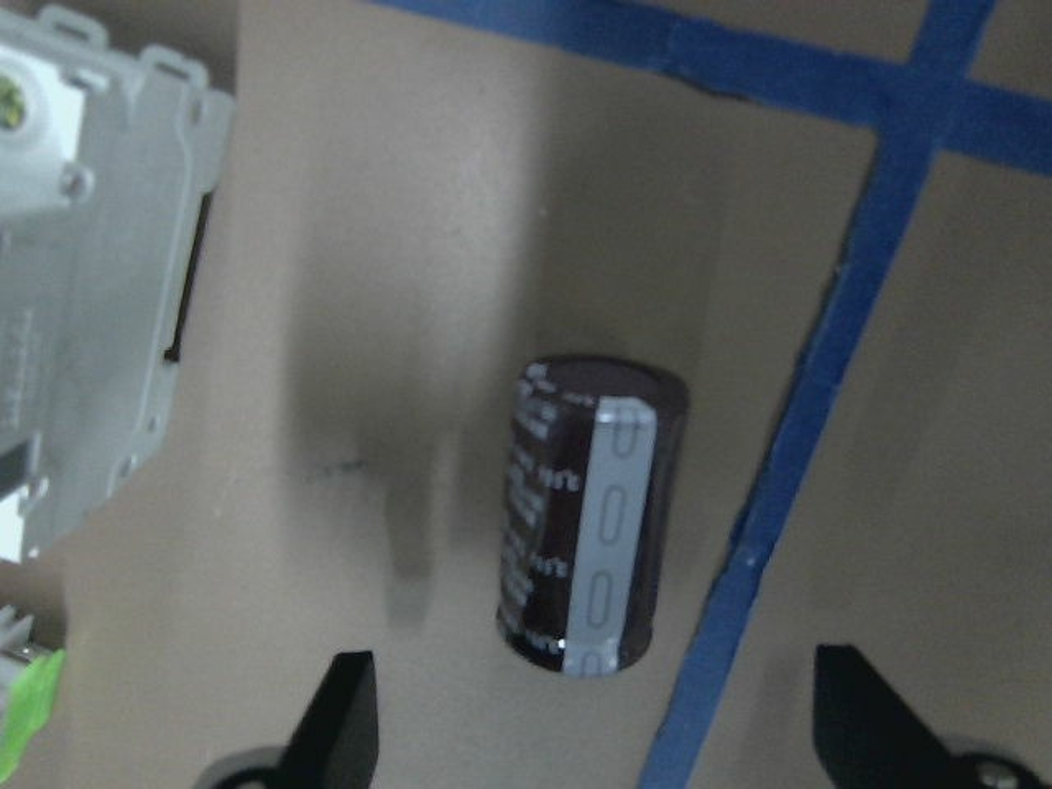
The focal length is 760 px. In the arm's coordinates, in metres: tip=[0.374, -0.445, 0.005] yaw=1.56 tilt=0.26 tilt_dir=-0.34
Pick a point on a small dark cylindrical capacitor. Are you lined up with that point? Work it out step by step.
Small dark cylindrical capacitor: pixel (597, 419)
Going straight down, the gripper lands at: (589, 644)
Offset right in the image: about 0.000 m
Offset up in the image: about 0.065 m
Image right, in the arm's axes = (cos(yaw), sin(yaw)) = (cos(1.56), sin(1.56)) = (0.011, 1.000)
Image up, in the arm's axes = (-sin(yaw), cos(yaw)) = (-1.000, 0.011)
Move = offset right * image right + offset up * image up = 0.000 * (0.011, 1.000) + 0.065 * (-1.000, 0.011) = (-0.065, 0.001) m
New position = tip + move = (0.374, -0.445) + (-0.065, 0.001) = (0.309, -0.444) m
Length of the move = sqrt((-0.065)^2 + 0.001^2) = 0.065 m
Lined up (within 0.02 m)? 0.065 >= 0.02, so no
